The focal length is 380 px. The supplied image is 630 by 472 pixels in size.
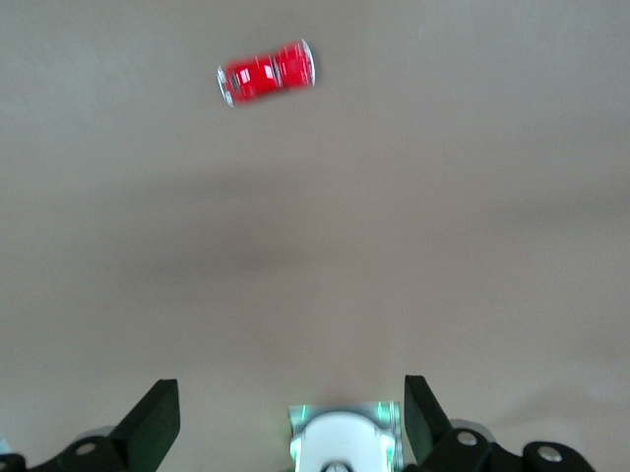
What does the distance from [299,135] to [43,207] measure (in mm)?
391

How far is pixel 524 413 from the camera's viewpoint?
2.113 feet

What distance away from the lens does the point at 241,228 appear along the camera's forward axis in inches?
21.51

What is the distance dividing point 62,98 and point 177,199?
0.191 metres

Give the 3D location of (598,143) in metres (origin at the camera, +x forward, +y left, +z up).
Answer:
(0.474, -0.351, 0.122)

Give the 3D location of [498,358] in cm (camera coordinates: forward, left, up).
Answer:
(60.5, -28.8, -18.9)

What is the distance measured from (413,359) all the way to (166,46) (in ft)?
1.864

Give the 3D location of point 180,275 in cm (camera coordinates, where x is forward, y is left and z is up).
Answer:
(58.2, 21.0, -5.4)

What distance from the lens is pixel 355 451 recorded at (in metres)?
0.613

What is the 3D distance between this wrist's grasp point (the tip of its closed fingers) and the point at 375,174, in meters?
0.383

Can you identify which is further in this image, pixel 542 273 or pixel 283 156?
pixel 542 273

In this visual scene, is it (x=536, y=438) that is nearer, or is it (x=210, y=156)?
(x=210, y=156)

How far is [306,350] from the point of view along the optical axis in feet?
2.034

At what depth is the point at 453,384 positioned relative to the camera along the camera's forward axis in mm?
629

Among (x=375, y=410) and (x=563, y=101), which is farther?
(x=375, y=410)

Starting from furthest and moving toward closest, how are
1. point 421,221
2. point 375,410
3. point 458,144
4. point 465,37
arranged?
point 375,410 > point 421,221 > point 458,144 > point 465,37

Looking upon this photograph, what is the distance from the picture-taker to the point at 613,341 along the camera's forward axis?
1.903 ft

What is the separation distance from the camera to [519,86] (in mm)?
455

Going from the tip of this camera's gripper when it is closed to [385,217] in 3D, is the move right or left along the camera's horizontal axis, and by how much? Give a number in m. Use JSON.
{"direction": "right", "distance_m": 0.103}

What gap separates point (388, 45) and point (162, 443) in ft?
1.500

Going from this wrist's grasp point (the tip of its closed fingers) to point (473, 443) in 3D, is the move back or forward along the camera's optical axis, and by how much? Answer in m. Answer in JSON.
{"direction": "back", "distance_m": 0.064}

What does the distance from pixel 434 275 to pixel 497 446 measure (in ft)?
1.534

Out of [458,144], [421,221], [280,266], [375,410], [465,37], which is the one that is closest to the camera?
[465,37]

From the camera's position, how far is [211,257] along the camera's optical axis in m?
0.566

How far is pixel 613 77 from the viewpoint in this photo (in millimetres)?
446

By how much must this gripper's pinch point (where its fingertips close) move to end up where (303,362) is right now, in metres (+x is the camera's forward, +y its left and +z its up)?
(0.465, 0.013, -0.139)

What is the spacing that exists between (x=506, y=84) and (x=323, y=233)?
296 mm
